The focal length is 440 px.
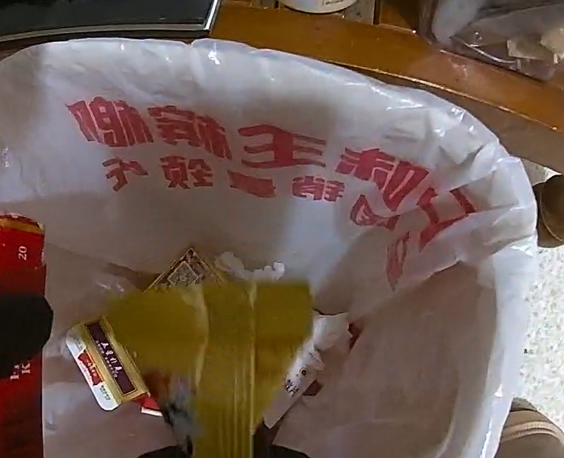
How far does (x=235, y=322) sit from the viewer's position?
0.093m

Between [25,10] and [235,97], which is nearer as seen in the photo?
[235,97]

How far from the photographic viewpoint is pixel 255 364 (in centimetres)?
8.9

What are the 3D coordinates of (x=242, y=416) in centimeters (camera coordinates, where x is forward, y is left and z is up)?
(8.4, 0.8, -3.9)

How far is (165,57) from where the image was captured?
137 mm

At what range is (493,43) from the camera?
0.578 feet

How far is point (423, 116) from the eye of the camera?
132mm

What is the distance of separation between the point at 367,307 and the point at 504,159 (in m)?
0.143

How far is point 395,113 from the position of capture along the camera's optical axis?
0.134 m

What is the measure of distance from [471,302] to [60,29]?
21.5cm

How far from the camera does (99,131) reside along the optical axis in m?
0.184

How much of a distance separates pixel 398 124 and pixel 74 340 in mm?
222

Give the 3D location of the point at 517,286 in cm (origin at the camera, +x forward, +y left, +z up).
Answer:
(11.8, -7.2, -1.4)

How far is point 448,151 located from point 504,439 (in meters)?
0.258

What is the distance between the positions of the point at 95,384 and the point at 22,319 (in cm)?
17.4

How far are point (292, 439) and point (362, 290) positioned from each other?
100 millimetres

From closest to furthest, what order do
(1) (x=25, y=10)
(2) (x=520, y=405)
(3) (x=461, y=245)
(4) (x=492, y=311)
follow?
1. (4) (x=492, y=311)
2. (3) (x=461, y=245)
3. (1) (x=25, y=10)
4. (2) (x=520, y=405)

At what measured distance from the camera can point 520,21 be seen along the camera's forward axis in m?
0.155

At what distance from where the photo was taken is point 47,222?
186 mm

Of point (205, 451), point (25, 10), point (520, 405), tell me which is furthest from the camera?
point (520, 405)

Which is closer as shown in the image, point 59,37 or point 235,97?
point 235,97

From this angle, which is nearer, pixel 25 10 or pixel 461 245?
pixel 461 245

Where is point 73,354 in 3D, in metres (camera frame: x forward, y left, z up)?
(0.241, 0.130, -0.075)
